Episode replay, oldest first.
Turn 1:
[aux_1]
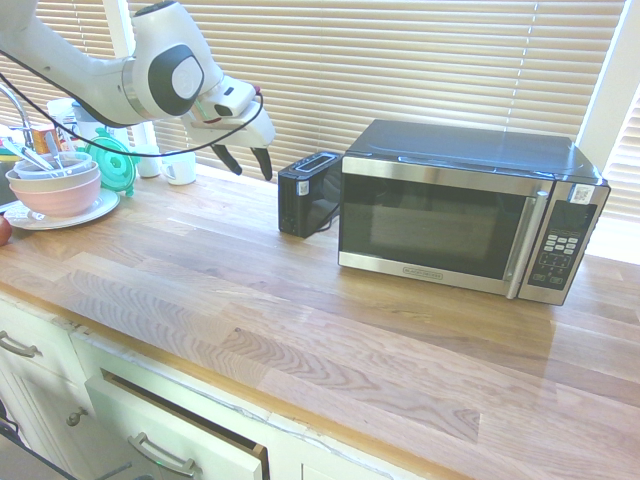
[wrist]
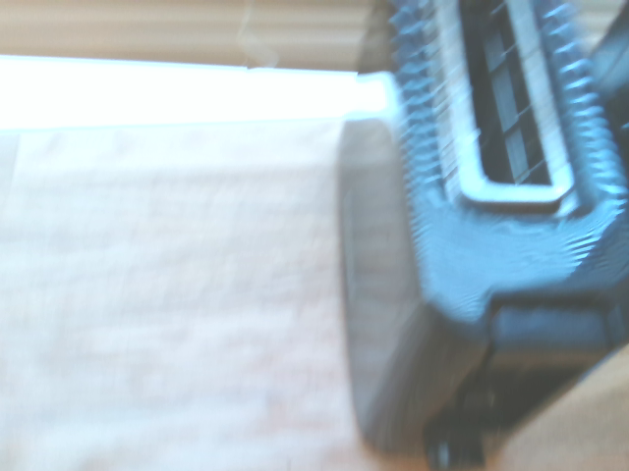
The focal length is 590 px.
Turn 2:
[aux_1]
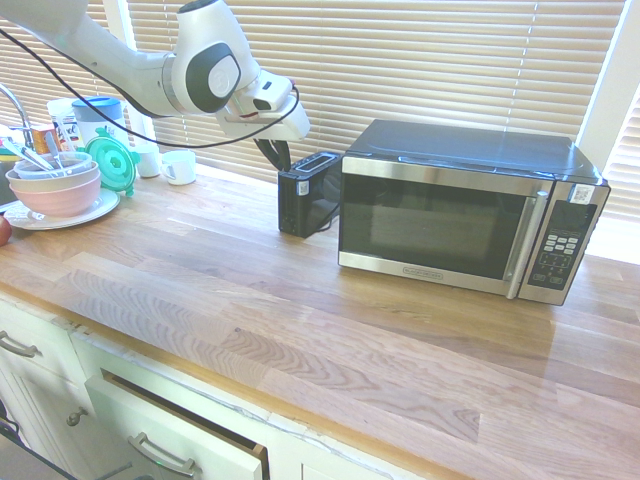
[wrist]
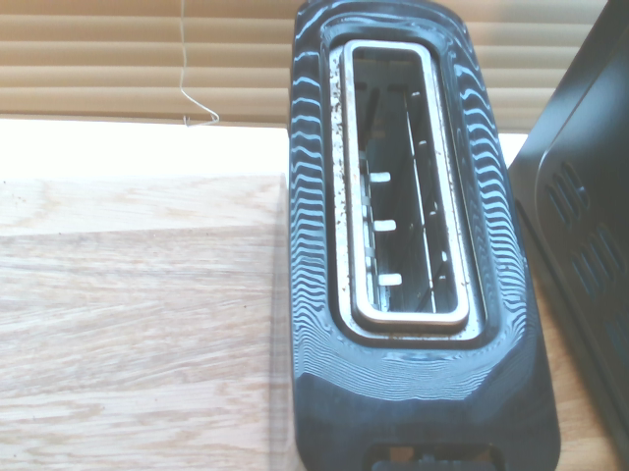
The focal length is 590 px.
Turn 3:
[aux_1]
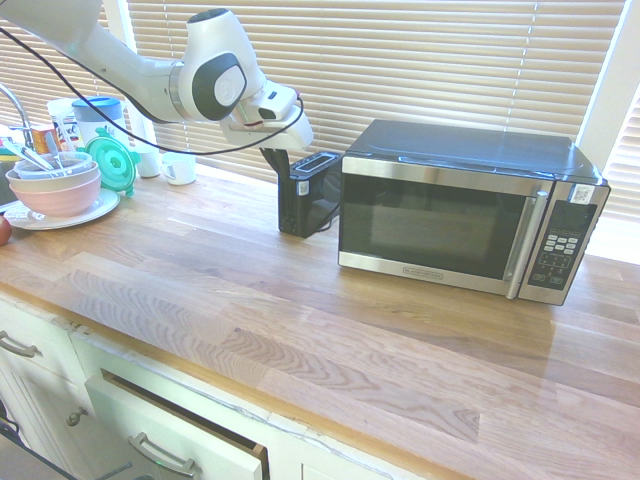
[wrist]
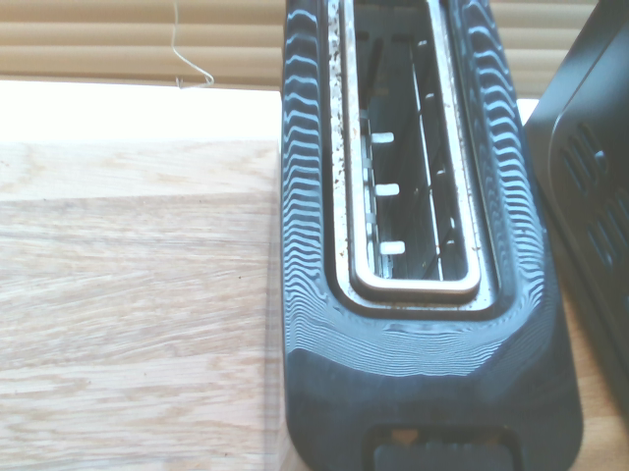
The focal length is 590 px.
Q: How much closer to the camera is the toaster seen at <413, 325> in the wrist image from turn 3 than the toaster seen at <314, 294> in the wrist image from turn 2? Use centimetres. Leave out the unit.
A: 2.6
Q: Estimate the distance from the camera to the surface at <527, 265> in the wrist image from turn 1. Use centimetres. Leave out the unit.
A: 19.2
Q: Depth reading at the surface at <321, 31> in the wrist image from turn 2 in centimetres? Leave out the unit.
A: 25.2
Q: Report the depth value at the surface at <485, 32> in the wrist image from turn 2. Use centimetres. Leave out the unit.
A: 41.9
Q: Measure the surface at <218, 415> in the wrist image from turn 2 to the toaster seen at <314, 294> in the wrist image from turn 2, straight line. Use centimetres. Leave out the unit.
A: 14.9
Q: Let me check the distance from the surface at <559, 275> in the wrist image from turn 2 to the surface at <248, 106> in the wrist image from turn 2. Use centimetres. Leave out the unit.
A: 23.3
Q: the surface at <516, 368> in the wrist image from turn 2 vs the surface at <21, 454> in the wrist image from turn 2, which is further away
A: surface at <21, 454> in the wrist image from turn 2
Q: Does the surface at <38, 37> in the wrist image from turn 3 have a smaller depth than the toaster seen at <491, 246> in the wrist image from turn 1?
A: No
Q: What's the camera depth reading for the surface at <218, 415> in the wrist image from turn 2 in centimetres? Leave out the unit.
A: 30.9
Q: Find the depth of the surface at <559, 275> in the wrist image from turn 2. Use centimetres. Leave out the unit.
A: 33.4
